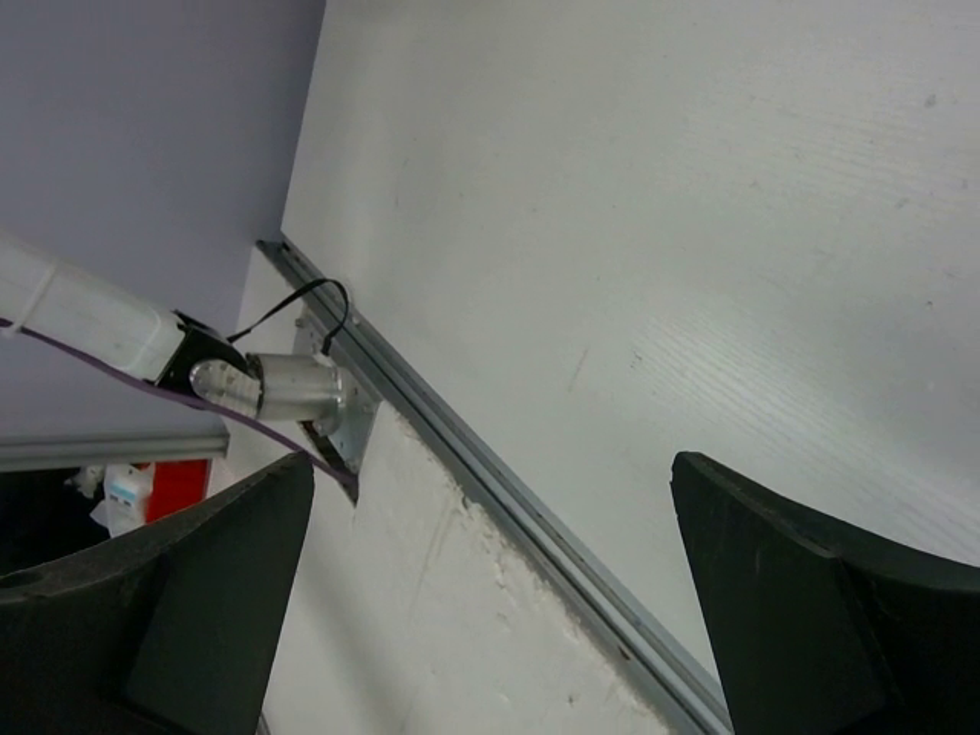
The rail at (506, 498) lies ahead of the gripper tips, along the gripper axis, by 12.6 centimeters.
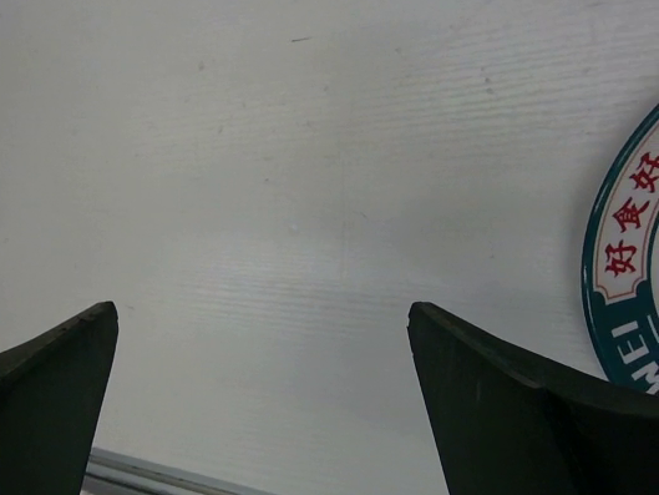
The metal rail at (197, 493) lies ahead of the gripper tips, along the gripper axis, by 1.3 centimeters.
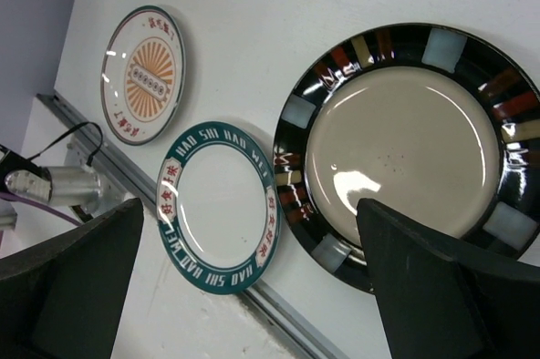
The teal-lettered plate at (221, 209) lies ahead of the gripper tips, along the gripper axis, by 15.5 centimeters.
